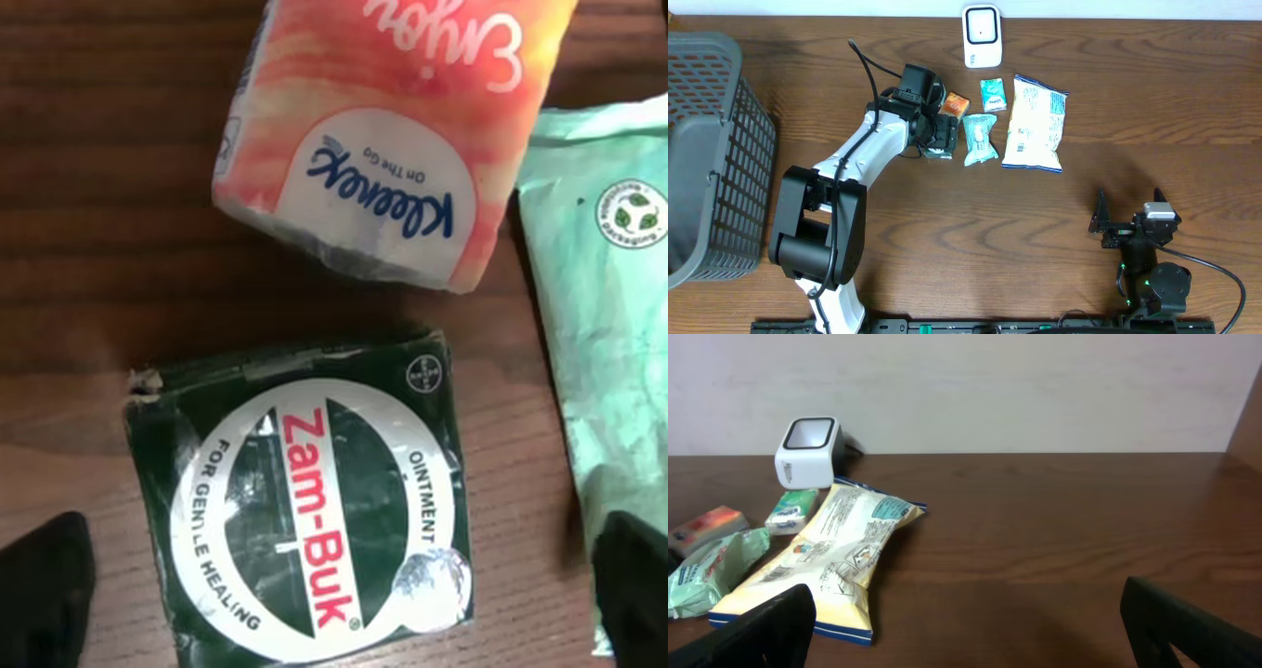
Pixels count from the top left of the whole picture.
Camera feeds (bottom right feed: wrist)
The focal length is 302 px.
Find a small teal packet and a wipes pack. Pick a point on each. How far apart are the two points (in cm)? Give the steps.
Small teal packet: at (792, 510), depth ≈ 38.3 cm
Wipes pack: at (715, 570), depth ≈ 28.1 cm
Offset across the image ≈ 5.5 cm
Depth offset = 38.3 − 28.1 = 10.2 cm
Straight-line distance = √(offset across the image² + depth offset²) = √(5.5² + 10.2²) = 11.6 cm
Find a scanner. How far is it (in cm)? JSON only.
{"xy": [808, 451], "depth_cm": 46.4}
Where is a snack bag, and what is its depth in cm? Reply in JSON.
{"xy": [827, 557], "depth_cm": 29.3}
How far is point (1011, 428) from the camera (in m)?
0.585
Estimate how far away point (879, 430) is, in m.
0.586
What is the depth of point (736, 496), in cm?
47.5
